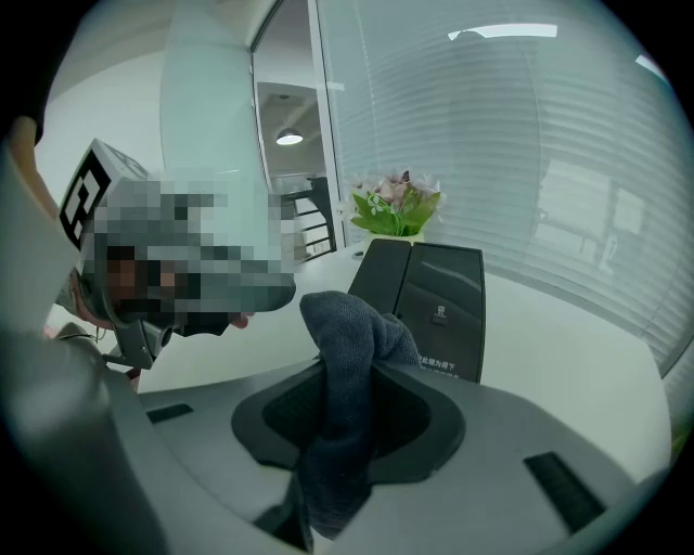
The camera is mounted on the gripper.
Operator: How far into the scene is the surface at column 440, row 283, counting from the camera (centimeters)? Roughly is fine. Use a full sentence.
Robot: Seen from the camera, the surface at column 440, row 283 lies at a depth of 13 cm.
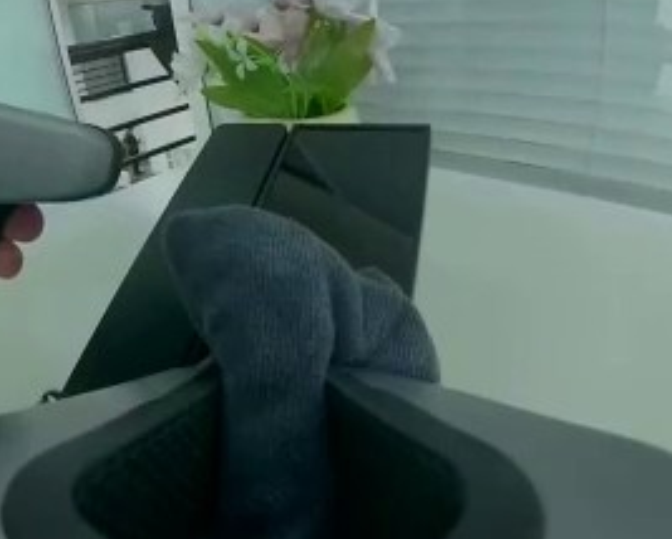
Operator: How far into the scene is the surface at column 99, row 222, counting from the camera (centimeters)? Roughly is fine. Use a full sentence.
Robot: Seen from the camera, the surface at column 99, row 222 lies at a depth of 34 cm.
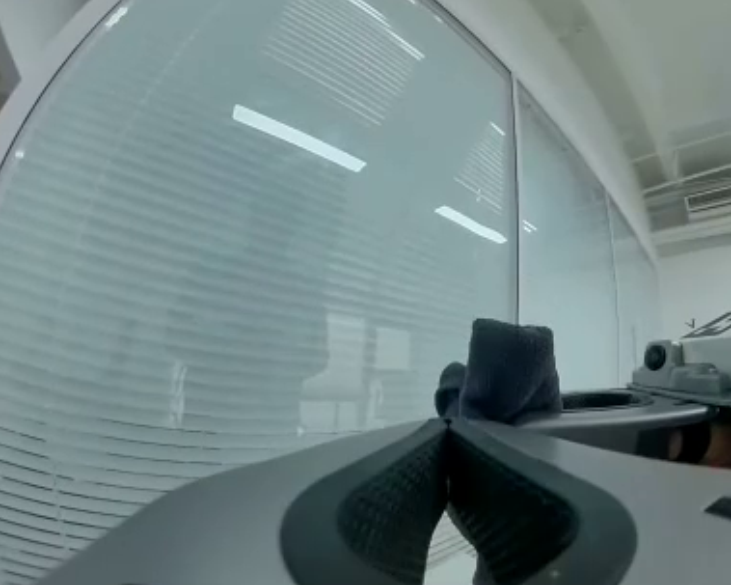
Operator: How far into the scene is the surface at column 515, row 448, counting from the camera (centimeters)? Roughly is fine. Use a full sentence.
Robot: Seen from the camera, the surface at column 515, row 448 lies at a depth of 7 cm.
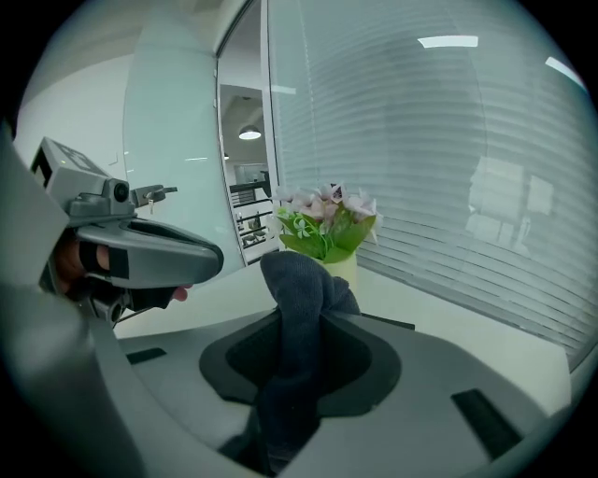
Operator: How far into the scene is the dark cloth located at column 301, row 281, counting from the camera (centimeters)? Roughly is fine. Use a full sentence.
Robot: Seen from the camera, the dark cloth located at column 301, row 281 lies at a depth of 10 cm.
